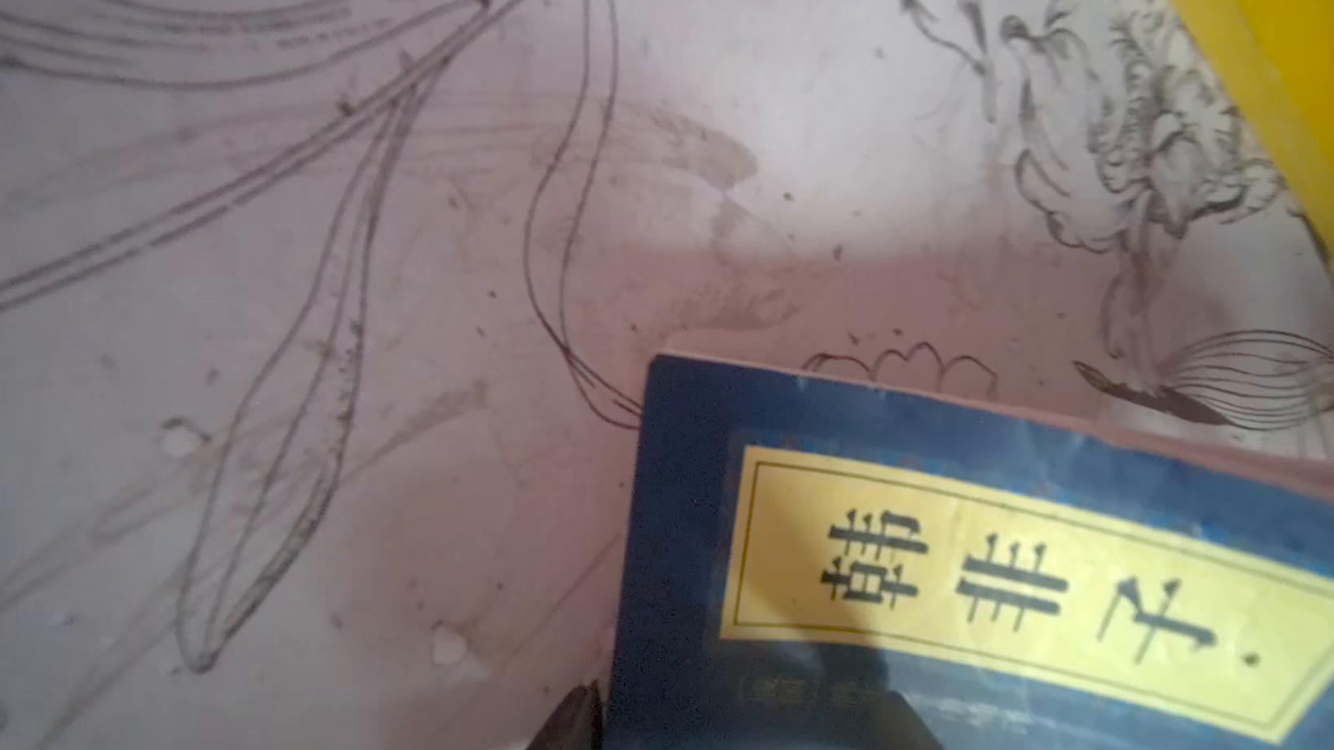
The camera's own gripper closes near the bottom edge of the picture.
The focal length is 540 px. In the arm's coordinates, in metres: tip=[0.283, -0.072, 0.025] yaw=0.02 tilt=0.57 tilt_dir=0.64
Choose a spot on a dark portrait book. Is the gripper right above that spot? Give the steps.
Dark portrait book: at (1210, 651)
Going straight down, the gripper lands at: (730, 728)
Gap right in the image ≈ 0.073 m
Gap up in the image ≈ 0.013 m
Image right, in the arm's axes = (cos(yaw), sin(yaw)) = (cos(0.02), sin(0.02)) = (1.000, 0.020)
Image up, in the arm's axes = (-sin(yaw), cos(yaw)) = (-0.020, 1.000)
Move = gap right × image right + gap up × image up = 0.073 × (1.000, 0.020) + 0.013 × (-0.020, 1.000) = (0.073, 0.014) m
New position = tip + move = (0.283, -0.072) + (0.073, 0.014) = (0.356, -0.058) m
Length of the move = √(0.073² + 0.014²) = 0.074 m
Lined up (within 0.02 m)? 0.074 ≥ 0.02, so no
